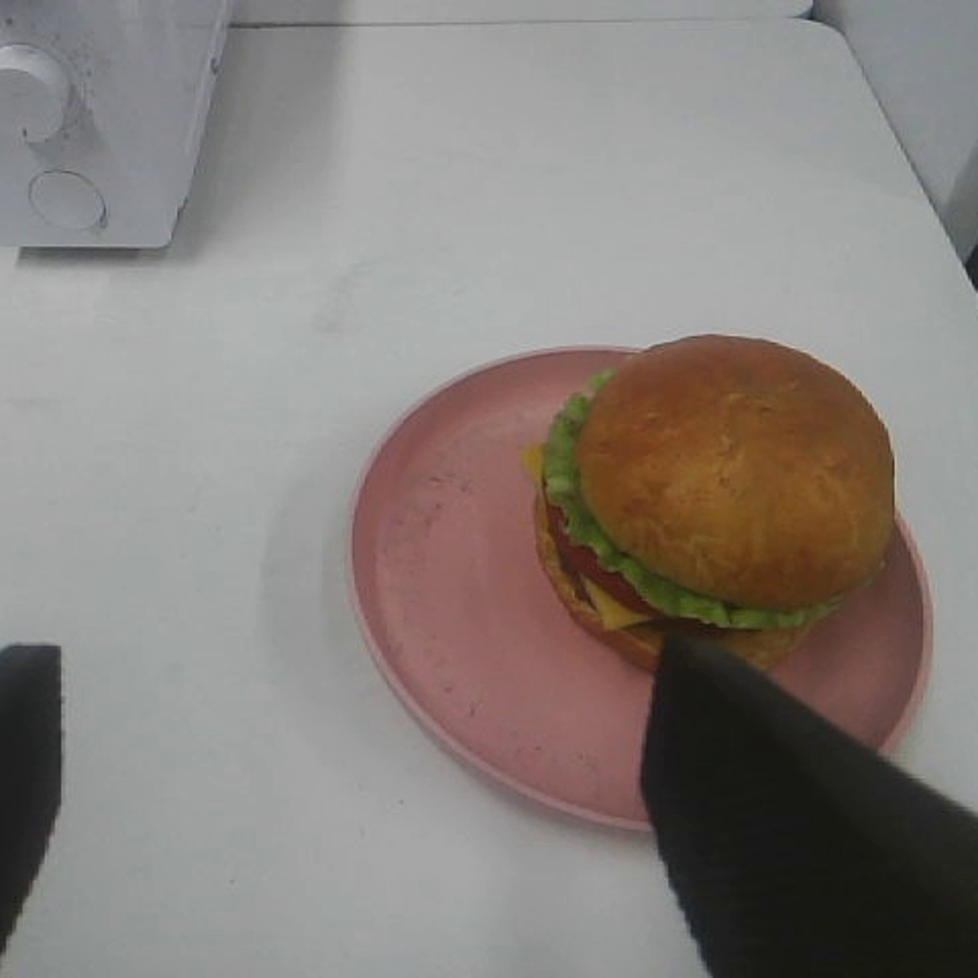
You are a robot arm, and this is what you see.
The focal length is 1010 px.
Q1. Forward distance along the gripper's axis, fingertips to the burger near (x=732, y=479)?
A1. 183 mm

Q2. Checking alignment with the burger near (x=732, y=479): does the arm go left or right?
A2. Right

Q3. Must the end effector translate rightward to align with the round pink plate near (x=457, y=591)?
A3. Yes

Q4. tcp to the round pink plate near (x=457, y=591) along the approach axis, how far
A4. 245 mm

